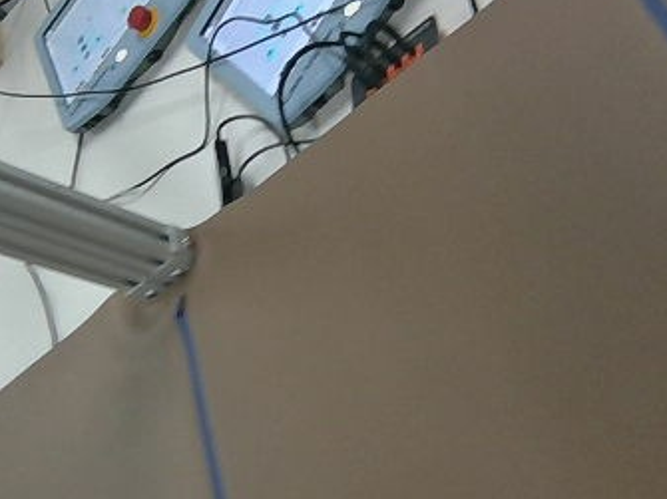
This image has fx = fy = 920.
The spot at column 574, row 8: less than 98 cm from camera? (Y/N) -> Y
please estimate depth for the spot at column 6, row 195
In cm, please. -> 58.7 cm or so.
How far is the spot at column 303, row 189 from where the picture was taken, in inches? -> Maybe 25.8 in.
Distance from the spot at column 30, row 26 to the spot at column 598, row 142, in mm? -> Around 977 mm, point to point.
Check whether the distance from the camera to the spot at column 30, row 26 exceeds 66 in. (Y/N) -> N
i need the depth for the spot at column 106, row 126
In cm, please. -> About 105.4 cm from the camera.
